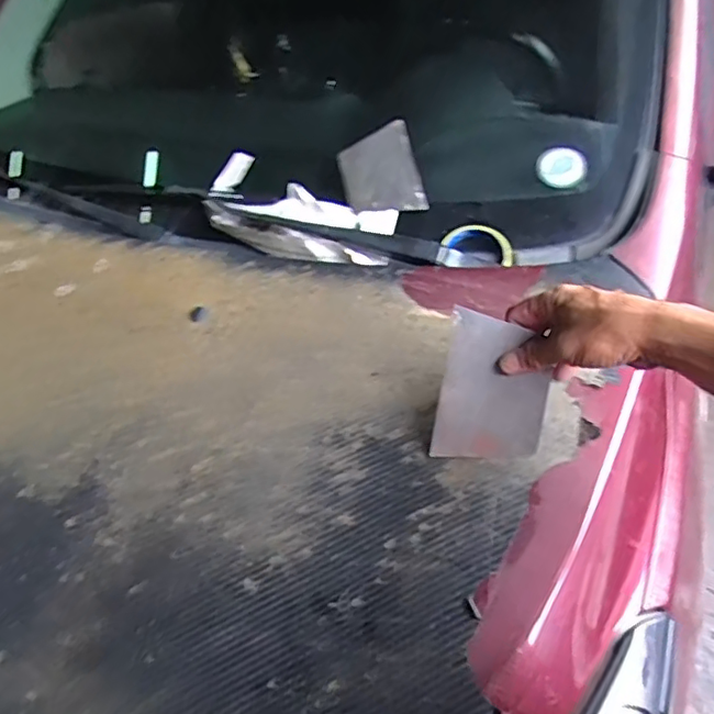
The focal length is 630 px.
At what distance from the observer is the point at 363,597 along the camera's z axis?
543 mm

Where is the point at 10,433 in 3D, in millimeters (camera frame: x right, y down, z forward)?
(-375, 83, 679)

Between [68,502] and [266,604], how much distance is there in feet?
0.75

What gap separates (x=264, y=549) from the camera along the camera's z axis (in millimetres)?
579

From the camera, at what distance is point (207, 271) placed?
805 millimetres

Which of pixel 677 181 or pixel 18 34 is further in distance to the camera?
pixel 18 34

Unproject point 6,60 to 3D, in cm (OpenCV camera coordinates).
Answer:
(-79.7, -67.2, 142.6)

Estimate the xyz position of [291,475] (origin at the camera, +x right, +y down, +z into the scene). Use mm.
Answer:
(-64, 116, 618)

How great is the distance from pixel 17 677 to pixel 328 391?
1.250 ft

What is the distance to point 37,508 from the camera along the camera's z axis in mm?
626

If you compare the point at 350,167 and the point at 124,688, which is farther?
the point at 350,167

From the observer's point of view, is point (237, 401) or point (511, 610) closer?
point (511, 610)

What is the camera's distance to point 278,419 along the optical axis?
658mm

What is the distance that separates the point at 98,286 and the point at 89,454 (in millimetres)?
261

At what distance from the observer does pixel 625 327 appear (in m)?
0.48

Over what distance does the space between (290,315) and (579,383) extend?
0.33 meters

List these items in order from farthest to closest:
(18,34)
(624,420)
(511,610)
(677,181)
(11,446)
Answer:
(18,34), (677,181), (11,446), (624,420), (511,610)

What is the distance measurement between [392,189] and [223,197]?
24.7 centimetres

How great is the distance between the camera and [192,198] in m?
0.92

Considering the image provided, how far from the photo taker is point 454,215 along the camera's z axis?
0.84 metres

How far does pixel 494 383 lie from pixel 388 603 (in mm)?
218

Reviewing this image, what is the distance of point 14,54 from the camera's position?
4.709 ft

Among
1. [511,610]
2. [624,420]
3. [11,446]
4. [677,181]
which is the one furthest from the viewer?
[677,181]
